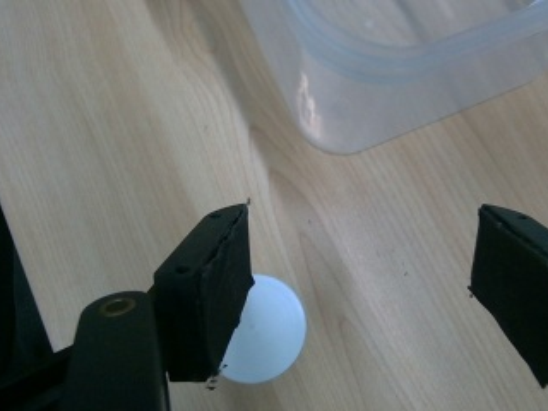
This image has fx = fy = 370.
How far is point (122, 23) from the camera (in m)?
0.220
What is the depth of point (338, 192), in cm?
21.3
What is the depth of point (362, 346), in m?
0.196
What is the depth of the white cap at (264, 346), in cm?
13.4
